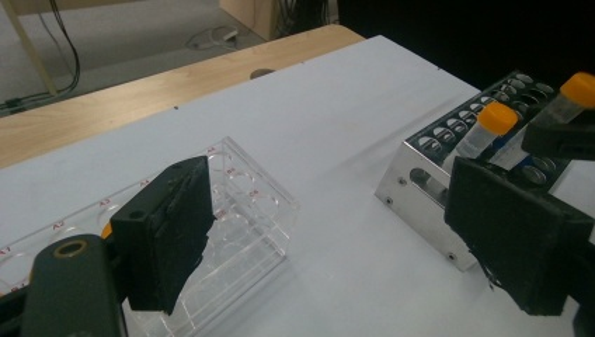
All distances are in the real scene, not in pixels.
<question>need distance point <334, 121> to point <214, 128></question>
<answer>5.6 inches</answer>
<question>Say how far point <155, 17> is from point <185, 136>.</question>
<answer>About 80.6 inches apart.</answer>
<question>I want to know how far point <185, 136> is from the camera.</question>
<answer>Roughly 12.6 inches from the viewpoint.</answer>
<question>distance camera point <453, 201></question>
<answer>Roughly 3.7 inches.</answer>
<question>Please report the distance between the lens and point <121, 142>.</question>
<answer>Roughly 11.9 inches.</answer>
